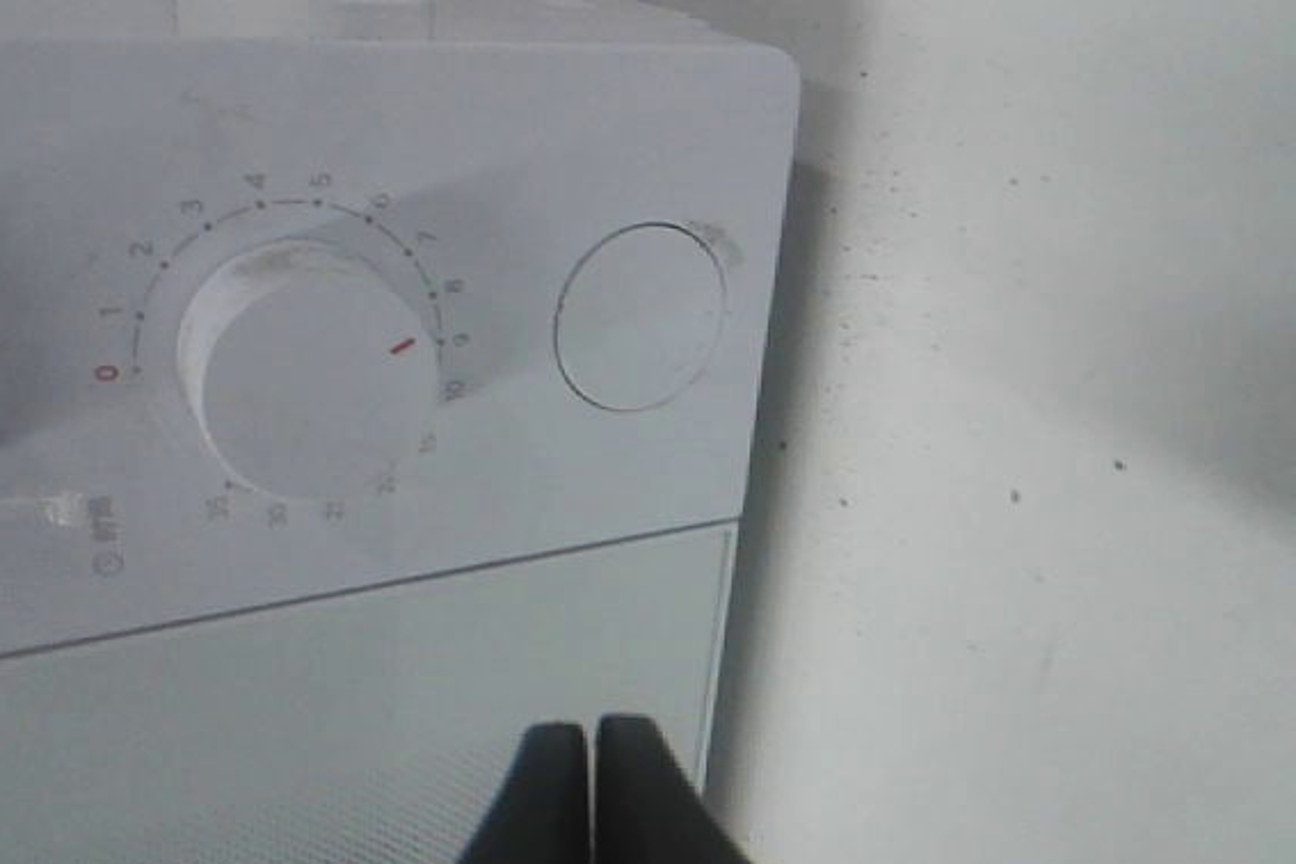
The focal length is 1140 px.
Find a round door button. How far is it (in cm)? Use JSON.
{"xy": [638, 314], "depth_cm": 20.3}
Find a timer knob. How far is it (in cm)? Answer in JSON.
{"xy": [302, 369], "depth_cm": 16.6}
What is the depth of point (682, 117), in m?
0.192
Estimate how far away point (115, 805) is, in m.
0.204
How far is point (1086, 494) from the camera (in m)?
0.178
